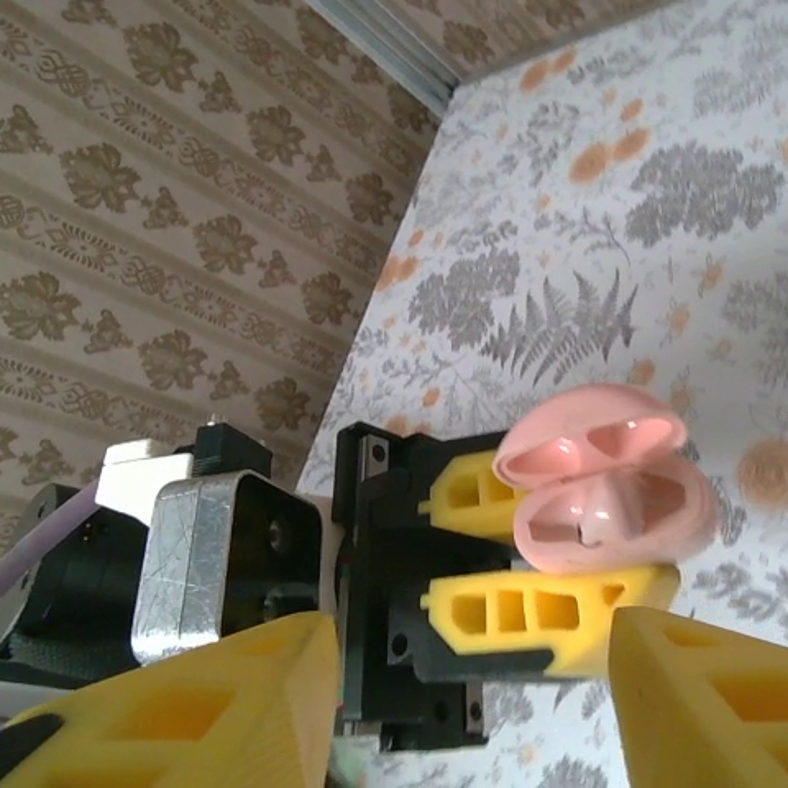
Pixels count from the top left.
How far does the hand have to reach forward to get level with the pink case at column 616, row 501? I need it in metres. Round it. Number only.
0.05

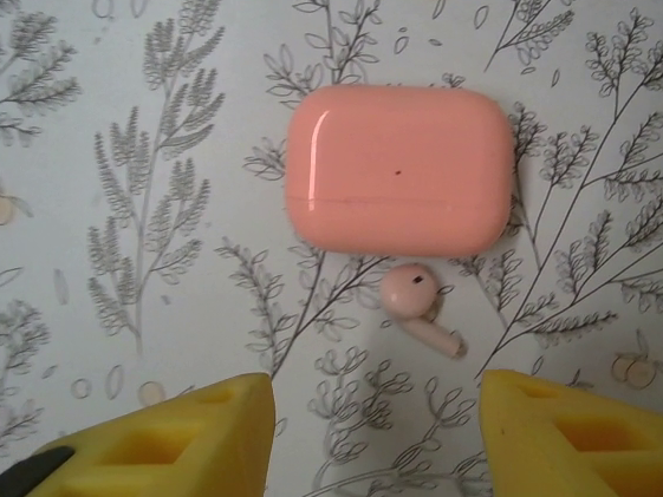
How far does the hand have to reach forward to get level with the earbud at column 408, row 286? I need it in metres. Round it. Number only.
0.04

